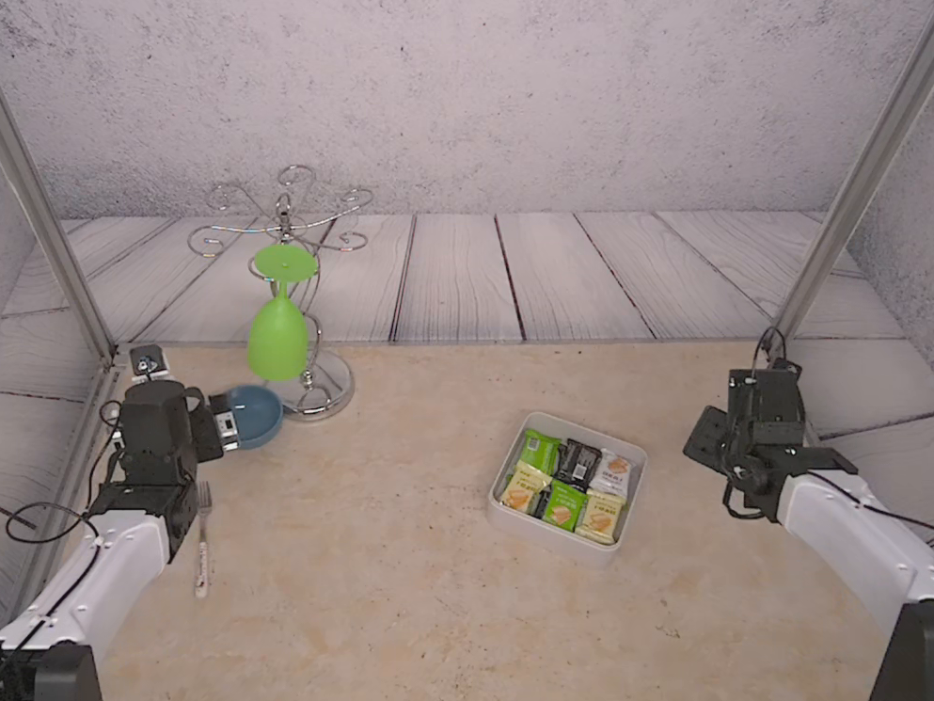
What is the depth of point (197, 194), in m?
1.053
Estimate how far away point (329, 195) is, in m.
1.059
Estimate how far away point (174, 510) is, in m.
0.648
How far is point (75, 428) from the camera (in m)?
1.187
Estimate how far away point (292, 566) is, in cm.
96.7
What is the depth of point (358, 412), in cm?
114.8
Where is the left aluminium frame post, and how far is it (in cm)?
(28, 177), 99.9 cm
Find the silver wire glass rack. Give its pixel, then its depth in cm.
(320, 392), 119.5 cm
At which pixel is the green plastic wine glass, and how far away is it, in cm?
(277, 344), 91.6 cm
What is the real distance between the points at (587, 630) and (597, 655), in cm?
3.2
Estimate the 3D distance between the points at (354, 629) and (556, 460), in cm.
38.7
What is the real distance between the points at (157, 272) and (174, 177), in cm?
18.7
